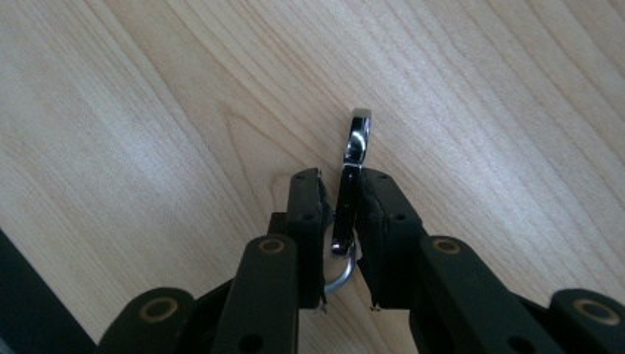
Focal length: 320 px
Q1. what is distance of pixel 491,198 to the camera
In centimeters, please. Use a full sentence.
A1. In this image, the depth of pixel 491,198 is roughly 11.1 centimeters.

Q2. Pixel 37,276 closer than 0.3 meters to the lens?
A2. yes

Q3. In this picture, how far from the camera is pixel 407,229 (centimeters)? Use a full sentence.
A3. In camera coordinates, pixel 407,229 has a depth of 7.1 centimeters.

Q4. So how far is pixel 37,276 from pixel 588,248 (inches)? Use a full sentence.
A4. The vector from pixel 37,276 to pixel 588,248 has a length of 8.1 inches.

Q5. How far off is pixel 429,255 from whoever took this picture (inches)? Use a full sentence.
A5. The camera is separated from pixel 429,255 by 2.6 inches.

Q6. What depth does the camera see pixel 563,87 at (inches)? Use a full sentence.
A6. The distance between the lens and pixel 563,87 is 4.2 inches.

